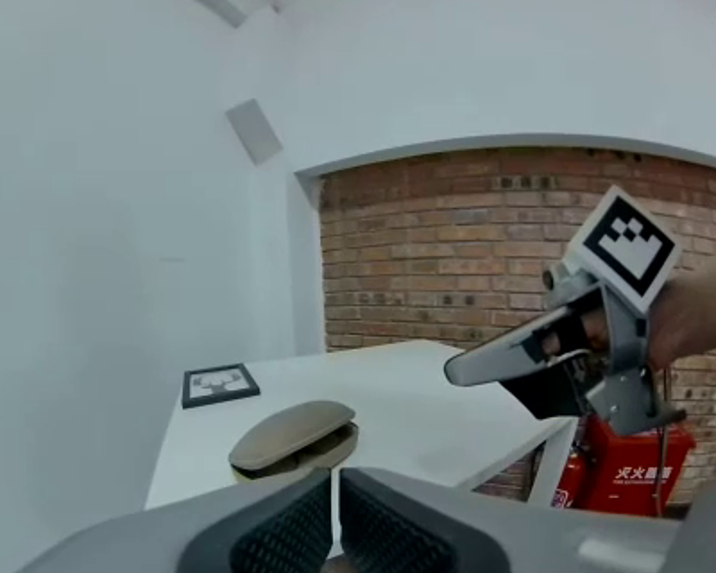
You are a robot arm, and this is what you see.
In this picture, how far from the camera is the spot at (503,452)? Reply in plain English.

It's about 11.3 inches away.

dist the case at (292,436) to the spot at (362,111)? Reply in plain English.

Somewhere around 40.8 inches.

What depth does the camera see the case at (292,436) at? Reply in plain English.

Somewhere near 9.9 inches.

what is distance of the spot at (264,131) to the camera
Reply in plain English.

Estimated at 36.3 inches.

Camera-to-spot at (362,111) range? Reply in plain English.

That's 36.3 inches.

